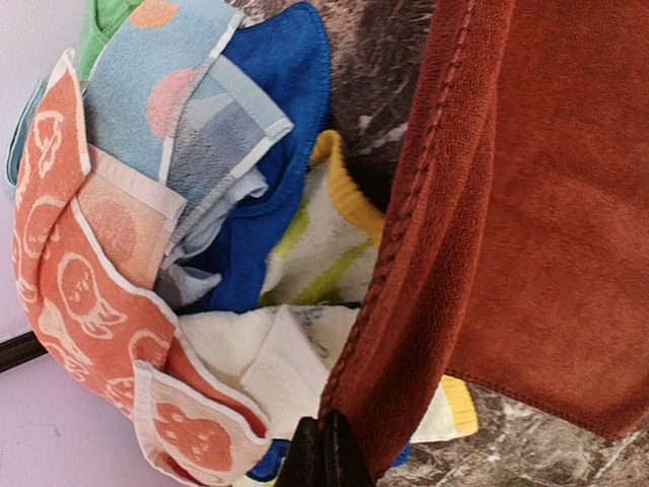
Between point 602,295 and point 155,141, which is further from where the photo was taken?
point 155,141

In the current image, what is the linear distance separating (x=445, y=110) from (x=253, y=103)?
0.118 meters

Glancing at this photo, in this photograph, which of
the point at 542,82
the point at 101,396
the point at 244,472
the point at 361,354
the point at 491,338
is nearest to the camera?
the point at 361,354

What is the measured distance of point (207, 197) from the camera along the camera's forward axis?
7.66 inches

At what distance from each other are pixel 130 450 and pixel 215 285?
0.296m

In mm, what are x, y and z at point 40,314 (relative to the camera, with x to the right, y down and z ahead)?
(-212, 53, 205)

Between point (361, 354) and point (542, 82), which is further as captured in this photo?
point (542, 82)

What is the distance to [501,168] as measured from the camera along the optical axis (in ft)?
0.492

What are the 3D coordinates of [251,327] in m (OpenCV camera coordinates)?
(-0.039, 0.050, 0.204)

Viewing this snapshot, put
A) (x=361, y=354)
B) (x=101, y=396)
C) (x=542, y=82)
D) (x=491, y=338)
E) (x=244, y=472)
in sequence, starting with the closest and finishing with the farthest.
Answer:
(x=361, y=354) → (x=542, y=82) → (x=491, y=338) → (x=244, y=472) → (x=101, y=396)

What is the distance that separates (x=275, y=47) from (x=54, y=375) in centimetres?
50.6

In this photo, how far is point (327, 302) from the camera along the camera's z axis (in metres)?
0.202

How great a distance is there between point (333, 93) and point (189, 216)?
0.365ft

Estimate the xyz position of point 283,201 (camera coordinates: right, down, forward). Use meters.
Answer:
(-0.017, -0.023, 0.185)

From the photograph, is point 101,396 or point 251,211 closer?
point 251,211

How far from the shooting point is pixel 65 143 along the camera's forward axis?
171mm

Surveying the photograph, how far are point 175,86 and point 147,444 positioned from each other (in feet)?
0.864

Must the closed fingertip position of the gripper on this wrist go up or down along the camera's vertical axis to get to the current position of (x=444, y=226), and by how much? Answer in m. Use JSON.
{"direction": "up", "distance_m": 0.060}

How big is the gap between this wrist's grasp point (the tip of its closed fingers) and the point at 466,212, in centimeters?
8.9

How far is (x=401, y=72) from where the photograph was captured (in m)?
0.168

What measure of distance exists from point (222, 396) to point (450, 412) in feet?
0.470

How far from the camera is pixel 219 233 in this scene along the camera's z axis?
0.219m

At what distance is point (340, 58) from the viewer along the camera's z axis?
181mm

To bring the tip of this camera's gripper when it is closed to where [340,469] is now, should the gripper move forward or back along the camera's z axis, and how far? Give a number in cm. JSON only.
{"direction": "back", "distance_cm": 2.8}

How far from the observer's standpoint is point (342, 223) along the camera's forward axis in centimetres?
17.1

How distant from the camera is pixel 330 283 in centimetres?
20.2

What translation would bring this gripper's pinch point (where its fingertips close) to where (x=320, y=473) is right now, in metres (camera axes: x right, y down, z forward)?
(-0.001, -0.002, -0.024)
